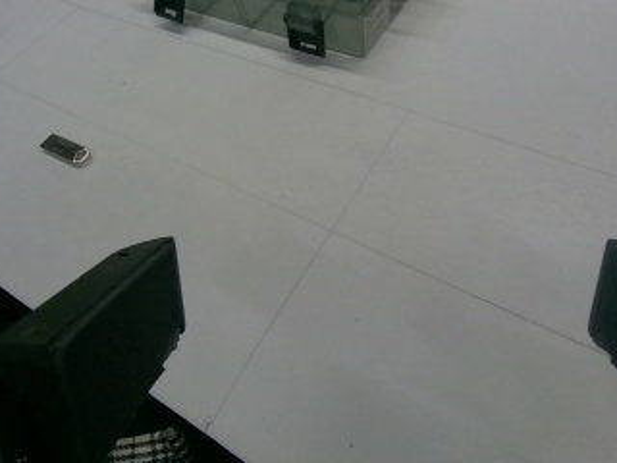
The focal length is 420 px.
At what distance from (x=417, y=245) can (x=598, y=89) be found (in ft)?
0.496

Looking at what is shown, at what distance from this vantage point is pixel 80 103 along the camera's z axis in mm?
306

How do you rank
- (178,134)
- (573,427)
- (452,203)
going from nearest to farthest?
(573,427)
(452,203)
(178,134)

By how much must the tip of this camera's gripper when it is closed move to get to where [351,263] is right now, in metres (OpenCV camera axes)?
(0.003, 0.010, 0.098)

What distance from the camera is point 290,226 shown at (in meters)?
0.226

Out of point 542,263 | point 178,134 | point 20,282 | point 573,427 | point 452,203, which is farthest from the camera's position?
point 178,134

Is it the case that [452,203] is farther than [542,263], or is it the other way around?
[452,203]

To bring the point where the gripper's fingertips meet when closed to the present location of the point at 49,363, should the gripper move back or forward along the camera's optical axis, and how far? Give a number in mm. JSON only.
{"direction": "back", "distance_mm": 53}

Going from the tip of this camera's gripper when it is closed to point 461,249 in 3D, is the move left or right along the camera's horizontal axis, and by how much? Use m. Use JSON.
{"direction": "right", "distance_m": 0.057}

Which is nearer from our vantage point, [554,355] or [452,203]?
[554,355]

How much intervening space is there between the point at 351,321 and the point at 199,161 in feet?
0.449

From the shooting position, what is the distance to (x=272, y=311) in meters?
0.205

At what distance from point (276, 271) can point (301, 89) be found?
127 millimetres

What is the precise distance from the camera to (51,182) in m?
0.274

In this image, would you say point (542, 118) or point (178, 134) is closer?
point (542, 118)

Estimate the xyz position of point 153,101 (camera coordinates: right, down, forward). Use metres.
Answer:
(-0.104, -0.088, 0.294)

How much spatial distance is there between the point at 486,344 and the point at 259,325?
0.105 meters

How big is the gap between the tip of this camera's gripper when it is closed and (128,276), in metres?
0.061

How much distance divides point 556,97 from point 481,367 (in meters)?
0.168

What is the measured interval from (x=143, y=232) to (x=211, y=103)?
0.323 feet

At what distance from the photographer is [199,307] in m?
0.213

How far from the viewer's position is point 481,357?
177 millimetres

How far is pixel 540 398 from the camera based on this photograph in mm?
165

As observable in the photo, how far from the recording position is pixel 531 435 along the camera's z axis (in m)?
0.159

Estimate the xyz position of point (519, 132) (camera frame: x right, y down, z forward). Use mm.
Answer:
(120, -57, 228)

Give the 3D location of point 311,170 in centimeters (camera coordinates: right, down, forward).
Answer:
(0.2, -3.5, 24.1)

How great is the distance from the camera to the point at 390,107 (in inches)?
9.98
